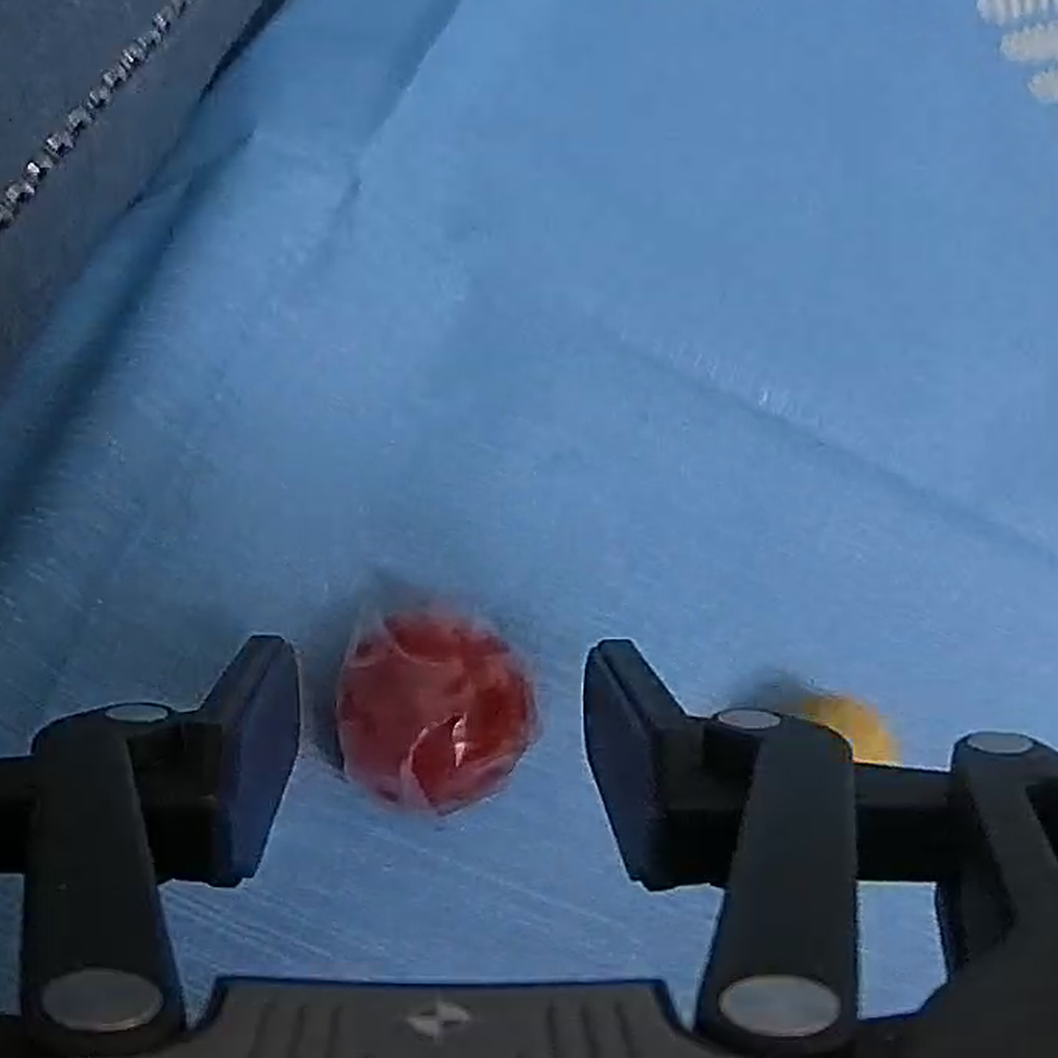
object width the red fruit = 3.2 centimeters
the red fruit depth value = 17.3 centimeters
